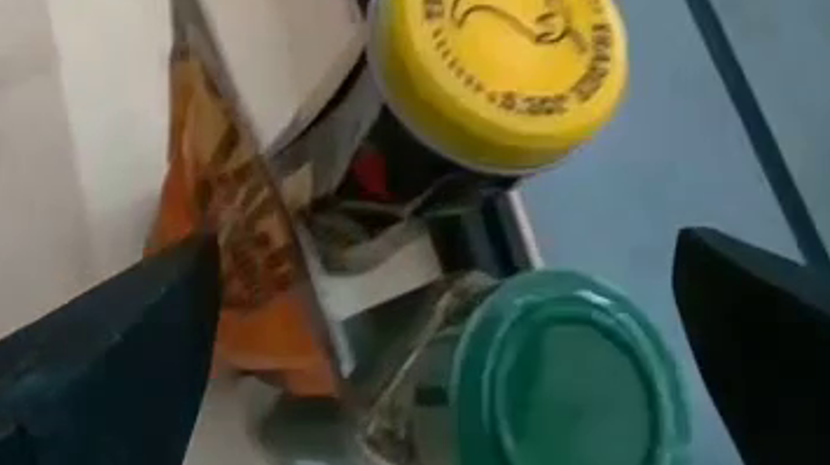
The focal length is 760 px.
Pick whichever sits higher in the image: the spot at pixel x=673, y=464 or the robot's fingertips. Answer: the robot's fingertips
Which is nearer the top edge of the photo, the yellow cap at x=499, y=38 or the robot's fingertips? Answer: the yellow cap at x=499, y=38
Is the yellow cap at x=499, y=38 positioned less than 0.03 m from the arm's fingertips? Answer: no
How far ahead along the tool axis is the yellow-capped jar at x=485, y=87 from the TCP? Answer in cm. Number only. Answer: 3.4
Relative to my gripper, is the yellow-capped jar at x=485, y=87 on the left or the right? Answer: right
